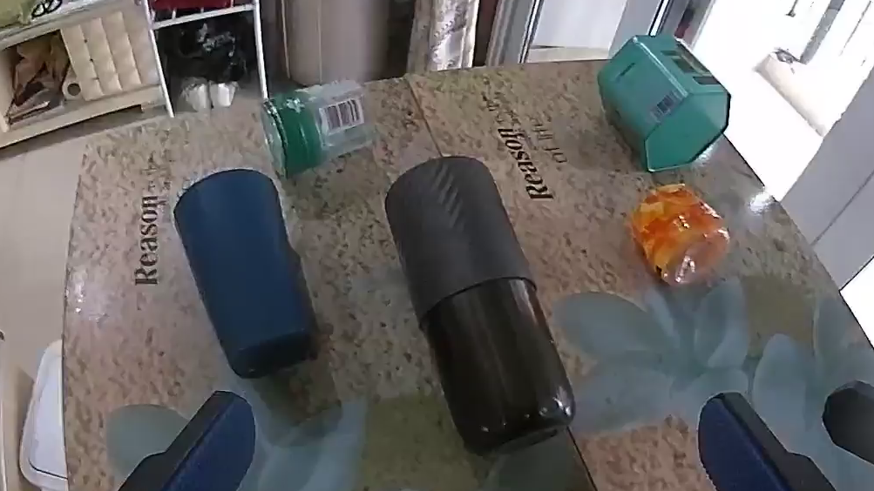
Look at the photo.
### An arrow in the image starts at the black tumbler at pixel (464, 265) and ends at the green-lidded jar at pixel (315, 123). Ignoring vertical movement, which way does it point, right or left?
Left.

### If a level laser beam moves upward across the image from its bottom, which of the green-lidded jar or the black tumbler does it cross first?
The black tumbler.

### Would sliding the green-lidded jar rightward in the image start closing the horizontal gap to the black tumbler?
Yes.

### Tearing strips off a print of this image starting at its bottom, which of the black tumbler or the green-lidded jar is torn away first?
The black tumbler.

